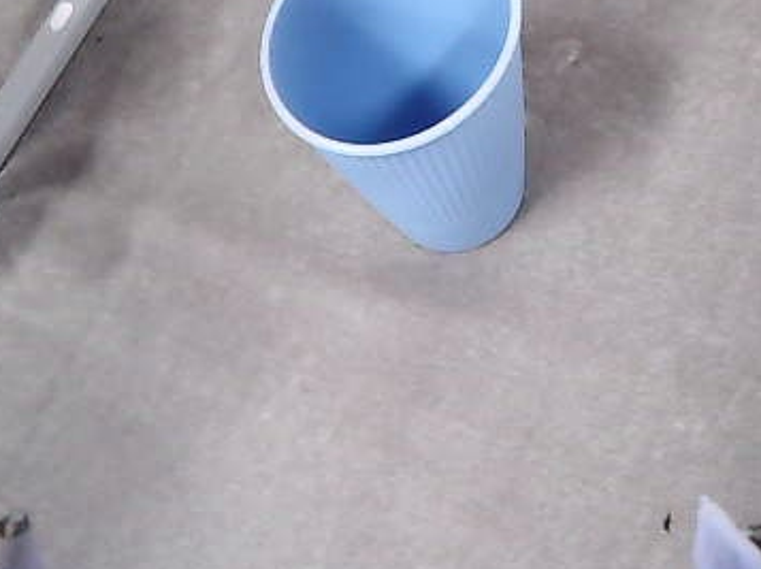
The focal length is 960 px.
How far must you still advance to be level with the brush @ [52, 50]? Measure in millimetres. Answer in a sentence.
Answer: For the fingertips to be even with the brush @ [52, 50], the arm must advance 367 millimetres.
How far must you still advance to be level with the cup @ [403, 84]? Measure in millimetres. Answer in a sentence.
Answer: For the fingertips to be even with the cup @ [403, 84], the arm must advance 268 millimetres.
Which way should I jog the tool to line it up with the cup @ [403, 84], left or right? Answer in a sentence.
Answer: Relative to the end effector, the cup @ [403, 84] falls on the right.
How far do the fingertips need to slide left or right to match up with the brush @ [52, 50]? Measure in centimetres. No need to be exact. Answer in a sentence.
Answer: The lateral offset of the brush @ [52, 50] from the gripper fingertips is 15 centimetres to the left.
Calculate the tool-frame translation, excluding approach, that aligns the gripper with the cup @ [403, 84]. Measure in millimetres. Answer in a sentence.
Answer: The sideways and vertical offset from the gripper's axis to the cup @ [403, 84] is 11 millimetres to the right and 36 millimetres up.
